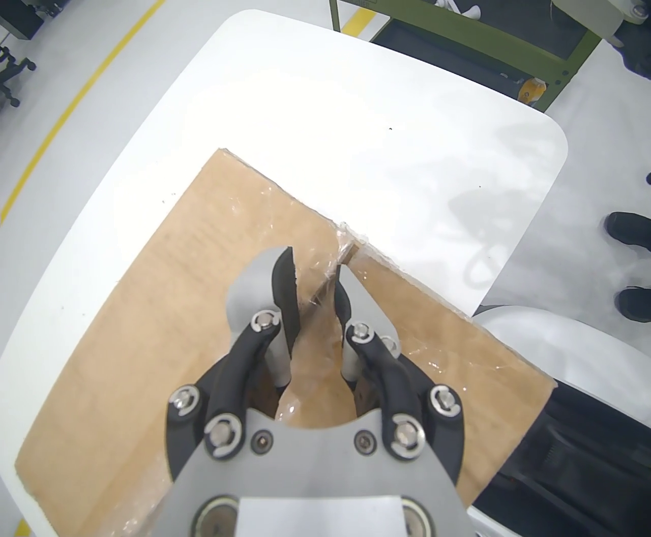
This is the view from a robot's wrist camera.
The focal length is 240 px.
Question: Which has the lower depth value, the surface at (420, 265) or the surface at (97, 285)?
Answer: surface at (420, 265)

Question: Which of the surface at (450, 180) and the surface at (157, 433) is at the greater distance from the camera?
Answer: surface at (450, 180)

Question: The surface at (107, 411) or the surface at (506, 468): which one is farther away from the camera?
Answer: surface at (506, 468)

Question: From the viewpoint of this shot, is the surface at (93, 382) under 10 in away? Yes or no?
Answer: yes

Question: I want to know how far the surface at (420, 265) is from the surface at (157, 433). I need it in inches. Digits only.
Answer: 11.2

